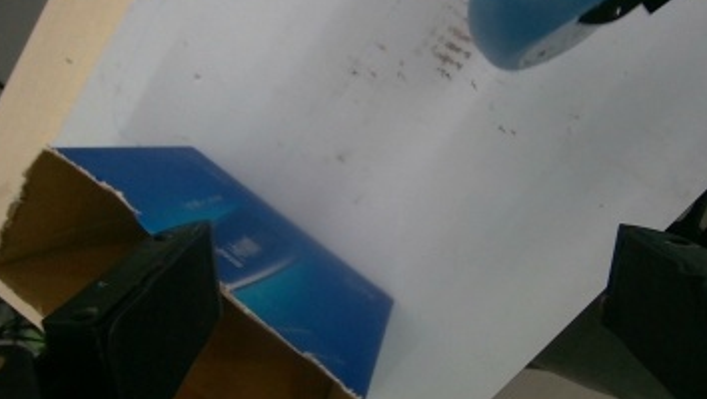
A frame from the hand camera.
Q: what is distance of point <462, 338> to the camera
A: 40.9 centimeters.
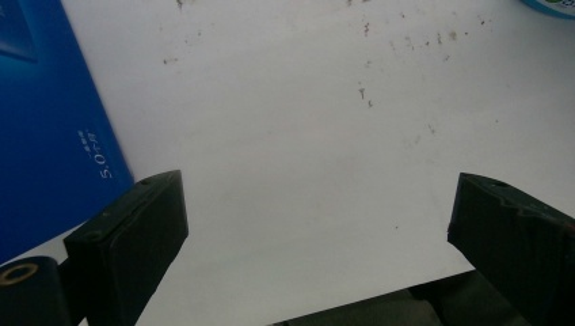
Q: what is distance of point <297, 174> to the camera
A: 22.7 centimeters.
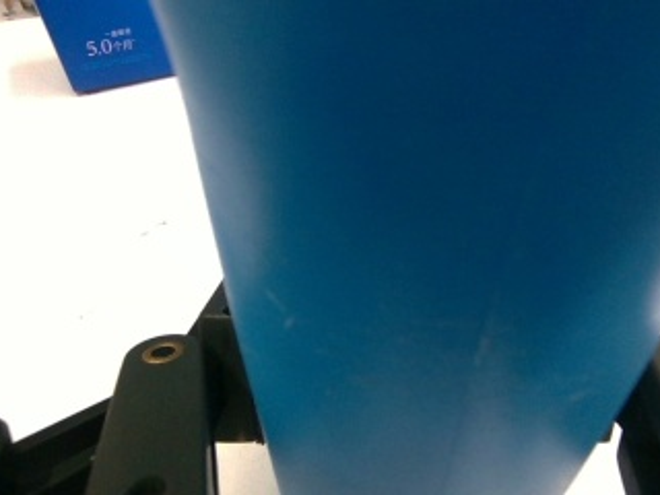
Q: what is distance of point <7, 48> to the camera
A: 43.5 centimeters.
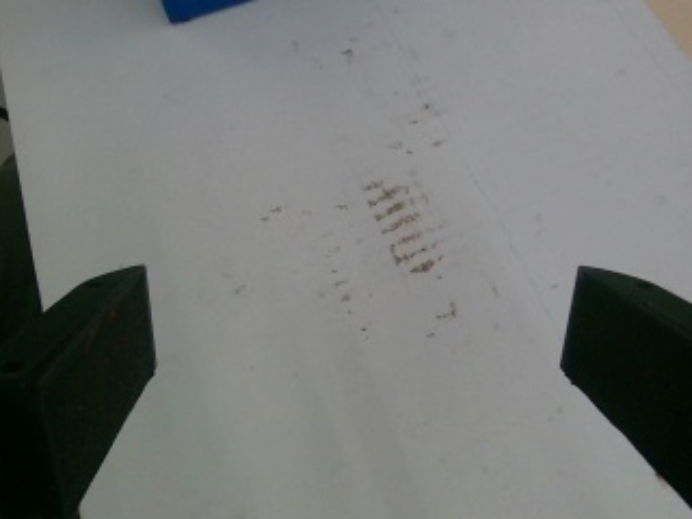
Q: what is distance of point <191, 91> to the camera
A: 34.6 centimeters.
